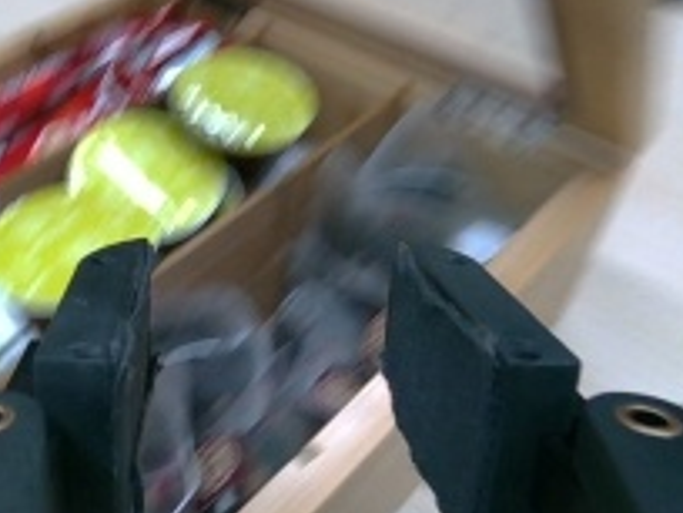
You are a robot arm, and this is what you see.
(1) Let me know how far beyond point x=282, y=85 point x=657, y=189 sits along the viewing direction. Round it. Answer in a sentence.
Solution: Point x=657, y=189 is 0.09 meters farther back.
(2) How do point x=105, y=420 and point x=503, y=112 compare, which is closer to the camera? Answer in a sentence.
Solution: Point x=105, y=420 is the nearer one.
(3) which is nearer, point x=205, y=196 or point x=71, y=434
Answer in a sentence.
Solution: Point x=71, y=434 is closest.
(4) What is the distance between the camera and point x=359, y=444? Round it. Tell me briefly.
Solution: 0.17 meters, roughly.
